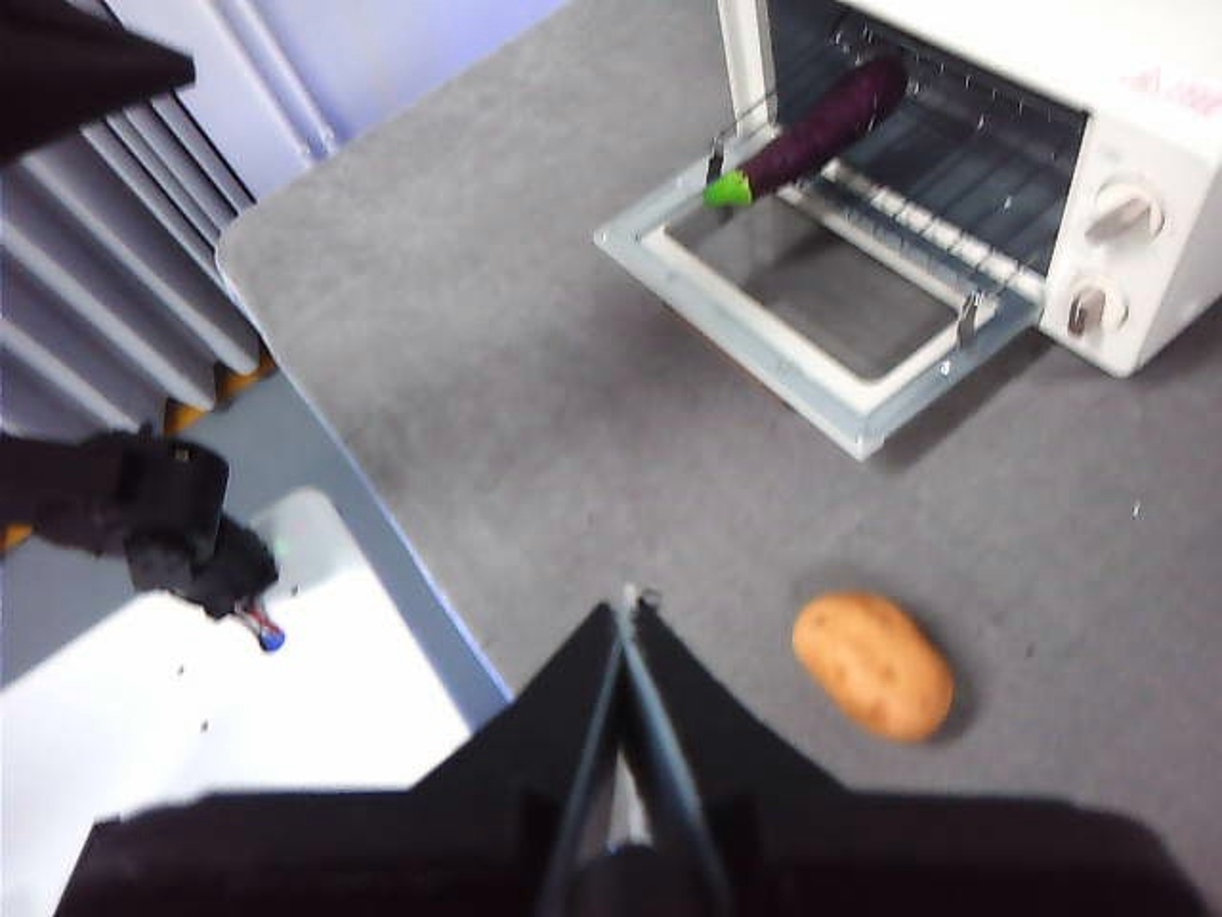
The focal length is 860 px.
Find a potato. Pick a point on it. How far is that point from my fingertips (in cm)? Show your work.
Where the fingertips would meet: pixel (633, 662), depth ≈ 12.3 cm
Potato: pixel (860, 644), depth ≈ 46.2 cm
Ahead = object depth - fingertip depth = 46.2 - 12.3 = 33.9 cm
Right of the fingertips ≈ 12.4 cm
Down from the fingertips ≈ 7.2 cm
Total distance = √(ahead² + right² + down²) = √(33.9² + 12.4² + 7.2²) = 36.8 cm
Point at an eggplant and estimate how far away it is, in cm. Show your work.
Location: (867, 94)
Opposite edges: (730, 205), (902, 65)
Apparent size = √((902 - 730)² + (205 - 65)²) = 222 px
Actual size ≈ 15.6 cm
Depth = focal length · actual size / apparent size = 860 · 15.6 / 222 = 60.4 cm
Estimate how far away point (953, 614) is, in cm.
51.2
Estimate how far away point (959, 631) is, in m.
0.507
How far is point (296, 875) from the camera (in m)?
0.053
